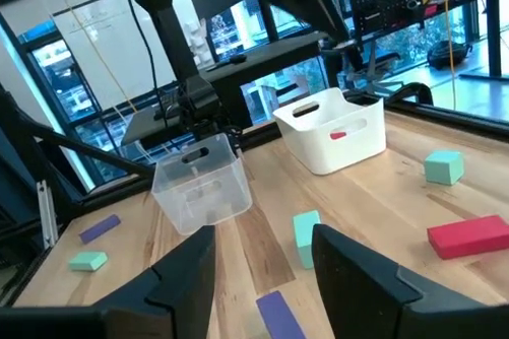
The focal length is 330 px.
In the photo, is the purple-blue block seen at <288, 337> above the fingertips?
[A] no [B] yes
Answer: A
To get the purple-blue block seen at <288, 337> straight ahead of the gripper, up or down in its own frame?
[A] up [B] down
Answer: B
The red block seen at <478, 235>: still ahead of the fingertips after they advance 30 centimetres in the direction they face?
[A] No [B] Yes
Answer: A
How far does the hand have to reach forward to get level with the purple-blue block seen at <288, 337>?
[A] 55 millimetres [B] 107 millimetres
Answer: B
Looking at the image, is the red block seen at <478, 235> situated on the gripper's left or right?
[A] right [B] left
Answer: A
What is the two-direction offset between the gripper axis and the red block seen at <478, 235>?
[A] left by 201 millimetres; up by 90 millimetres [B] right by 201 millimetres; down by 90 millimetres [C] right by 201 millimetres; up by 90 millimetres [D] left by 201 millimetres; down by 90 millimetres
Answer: B
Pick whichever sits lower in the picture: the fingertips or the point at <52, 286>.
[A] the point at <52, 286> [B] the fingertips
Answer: A
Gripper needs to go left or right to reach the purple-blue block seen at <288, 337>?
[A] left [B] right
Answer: B
